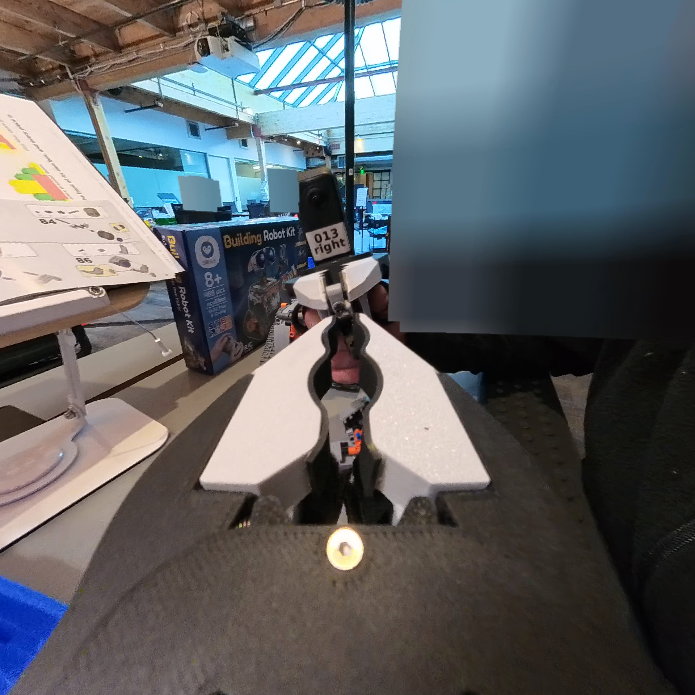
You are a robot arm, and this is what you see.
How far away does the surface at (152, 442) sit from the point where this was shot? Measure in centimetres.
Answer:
about 34.2 cm
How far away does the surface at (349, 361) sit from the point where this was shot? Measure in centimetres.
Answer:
about 26.3 cm
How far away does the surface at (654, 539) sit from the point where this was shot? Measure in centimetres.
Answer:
about 18.4 cm
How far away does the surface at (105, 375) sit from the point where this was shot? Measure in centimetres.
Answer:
about 48.3 cm
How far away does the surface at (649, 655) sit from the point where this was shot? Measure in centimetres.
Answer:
about 17.0 cm
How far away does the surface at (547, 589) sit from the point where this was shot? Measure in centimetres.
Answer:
about 4.5 cm
